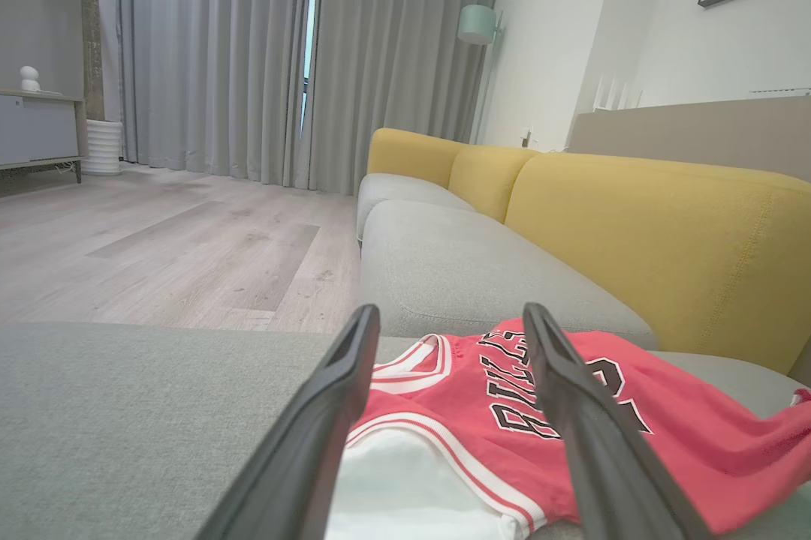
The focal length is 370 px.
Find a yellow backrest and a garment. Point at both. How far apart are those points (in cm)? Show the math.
Yellow backrest: pixel (710, 242), depth ≈ 70.4 cm
Garment: pixel (453, 391), depth ≈ 29.4 cm
Gap across the image ≈ 53.3 cm
Depth gap = 70.4 - 29.4 = 41.0 cm
Total distance = sqrt(gap across the image^2 + depth gap^2) = sqrt(53.3^2 + 41.0^2) = 67.2 cm
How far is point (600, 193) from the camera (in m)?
1.050
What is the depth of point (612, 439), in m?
0.067
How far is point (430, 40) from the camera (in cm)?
312.7
